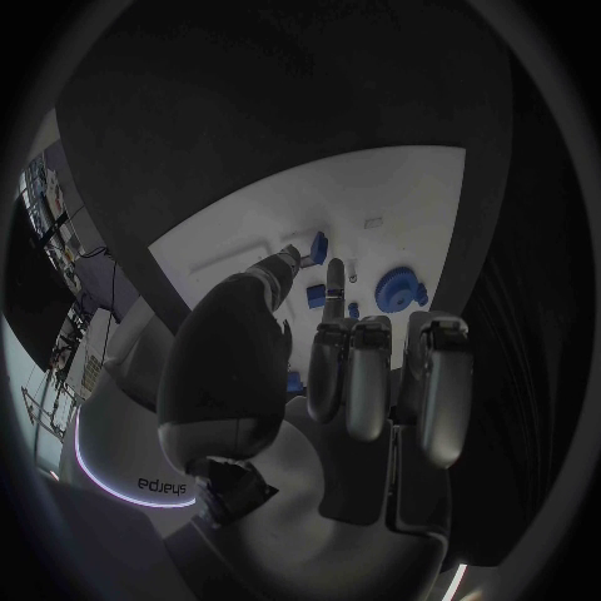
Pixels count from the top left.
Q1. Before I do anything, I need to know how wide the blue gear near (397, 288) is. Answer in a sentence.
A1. Measured across, the blue gear near (397, 288) comes to 5.8 centimetres.

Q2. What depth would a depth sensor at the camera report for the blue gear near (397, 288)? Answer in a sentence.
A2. The blue gear near (397, 288) has a depth from the camera of 19.1 centimetres.

